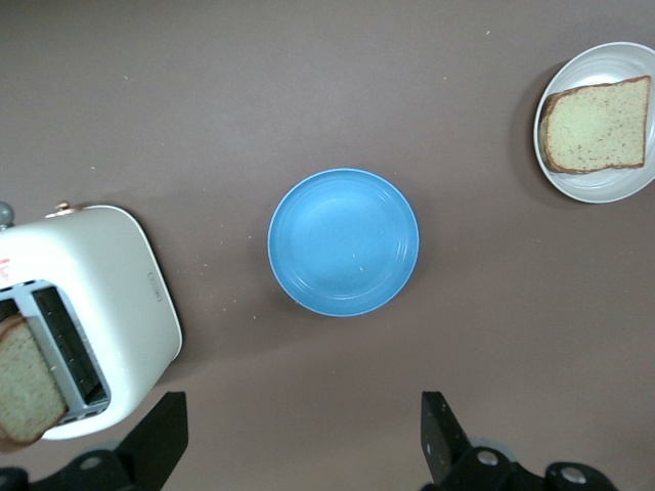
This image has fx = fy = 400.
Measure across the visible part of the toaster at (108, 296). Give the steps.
Actual size ~ 15.6 cm
Edges: (29, 324), (162, 278)
Size in pixels = sqrt((162 - 29)**2 + (324 - 278)**2) = 141 px
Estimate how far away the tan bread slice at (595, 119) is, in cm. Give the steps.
Actual size ~ 10.8 cm
Edges: (592, 85), (601, 168)
Size in pixels = sqrt((601 - 592)**2 + (168 - 85)**2) = 83 px
Distance from the camera = focal length * actual size / size in pixels = 400 * 10.8 / 83 = 52.0 cm
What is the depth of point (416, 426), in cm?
61.3
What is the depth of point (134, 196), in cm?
51.5
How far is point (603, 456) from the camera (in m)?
0.645
